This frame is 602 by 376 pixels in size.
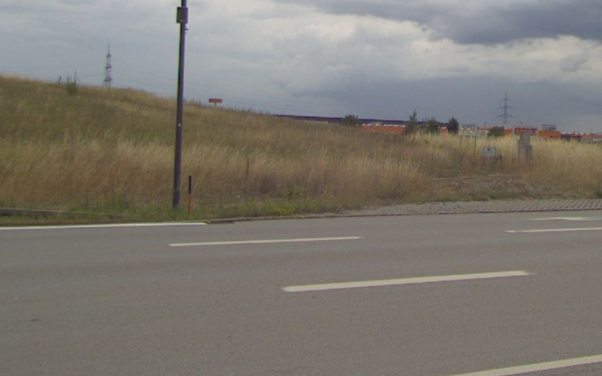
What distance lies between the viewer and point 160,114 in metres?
34.9

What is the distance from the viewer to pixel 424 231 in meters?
11.2

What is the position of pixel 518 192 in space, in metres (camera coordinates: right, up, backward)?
(6.56, -0.14, -20.09)

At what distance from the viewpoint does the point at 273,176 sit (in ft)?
66.6

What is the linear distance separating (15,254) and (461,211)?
903 centimetres

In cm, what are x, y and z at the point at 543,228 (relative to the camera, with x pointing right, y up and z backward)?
(438, -71, -1201)

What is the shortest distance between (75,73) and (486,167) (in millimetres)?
29210

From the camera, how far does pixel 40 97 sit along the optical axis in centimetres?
3460

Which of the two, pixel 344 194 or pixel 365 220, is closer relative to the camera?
pixel 365 220

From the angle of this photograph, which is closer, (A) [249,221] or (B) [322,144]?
(A) [249,221]

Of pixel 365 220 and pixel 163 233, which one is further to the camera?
pixel 365 220

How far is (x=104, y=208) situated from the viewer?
46.9ft

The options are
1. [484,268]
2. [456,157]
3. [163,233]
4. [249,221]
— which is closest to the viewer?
[484,268]

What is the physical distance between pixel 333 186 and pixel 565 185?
810cm

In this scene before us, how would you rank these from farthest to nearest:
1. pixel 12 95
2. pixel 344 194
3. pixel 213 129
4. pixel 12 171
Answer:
pixel 12 95
pixel 213 129
pixel 12 171
pixel 344 194

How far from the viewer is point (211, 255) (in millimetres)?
8964

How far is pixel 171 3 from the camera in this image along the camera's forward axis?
15337mm

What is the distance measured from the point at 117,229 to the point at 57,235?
0.93m

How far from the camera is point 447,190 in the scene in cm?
1950

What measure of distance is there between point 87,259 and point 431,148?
22.8 meters

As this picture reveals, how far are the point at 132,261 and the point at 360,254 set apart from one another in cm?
283

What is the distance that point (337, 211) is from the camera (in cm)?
1509

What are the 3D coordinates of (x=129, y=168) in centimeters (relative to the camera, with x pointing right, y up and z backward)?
(-458, 54, -1943)
